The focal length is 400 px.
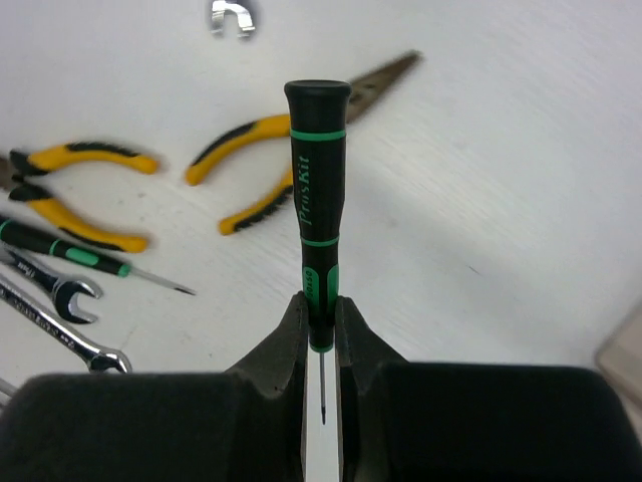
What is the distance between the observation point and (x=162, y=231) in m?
0.27

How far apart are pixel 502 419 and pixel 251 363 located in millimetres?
62

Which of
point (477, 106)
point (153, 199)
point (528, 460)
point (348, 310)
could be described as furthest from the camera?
point (153, 199)

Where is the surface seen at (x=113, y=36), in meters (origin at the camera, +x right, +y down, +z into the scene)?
(-0.134, -0.130, 0.246)

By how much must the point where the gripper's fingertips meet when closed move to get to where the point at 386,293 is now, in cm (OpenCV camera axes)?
(4.3, 1.1, 11.9)

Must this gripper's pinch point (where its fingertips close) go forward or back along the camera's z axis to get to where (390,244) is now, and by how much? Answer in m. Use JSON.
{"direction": "forward", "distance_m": 0.113}

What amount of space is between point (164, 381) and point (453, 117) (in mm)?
247

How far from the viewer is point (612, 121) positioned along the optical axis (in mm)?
240

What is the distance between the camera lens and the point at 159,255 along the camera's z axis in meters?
0.27

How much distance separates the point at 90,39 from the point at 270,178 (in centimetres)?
14.2

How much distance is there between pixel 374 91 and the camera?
9.35 inches

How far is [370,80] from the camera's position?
0.774ft

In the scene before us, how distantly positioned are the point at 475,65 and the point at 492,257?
0.396ft

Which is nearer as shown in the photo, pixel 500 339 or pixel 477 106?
pixel 477 106

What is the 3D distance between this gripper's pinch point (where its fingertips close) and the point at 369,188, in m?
0.13

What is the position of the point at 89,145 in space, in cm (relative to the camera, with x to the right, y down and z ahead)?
(-15.2, -6.3, 25.1)

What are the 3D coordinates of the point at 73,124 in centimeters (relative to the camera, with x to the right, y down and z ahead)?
(-16.6, -7.9, 25.7)

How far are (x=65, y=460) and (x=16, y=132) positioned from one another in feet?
1.02

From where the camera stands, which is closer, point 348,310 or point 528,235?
point 348,310

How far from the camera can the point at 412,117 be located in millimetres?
246

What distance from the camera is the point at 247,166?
25.7cm

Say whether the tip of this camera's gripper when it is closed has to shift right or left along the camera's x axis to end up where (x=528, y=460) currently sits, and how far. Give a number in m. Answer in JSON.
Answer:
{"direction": "right", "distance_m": 0.017}

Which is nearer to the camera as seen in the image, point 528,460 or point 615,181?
point 528,460

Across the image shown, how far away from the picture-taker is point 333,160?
0.367ft

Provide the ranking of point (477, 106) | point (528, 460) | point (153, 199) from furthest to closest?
1. point (153, 199)
2. point (477, 106)
3. point (528, 460)

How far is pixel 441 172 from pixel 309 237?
15.5cm

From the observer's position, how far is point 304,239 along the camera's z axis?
0.418 feet
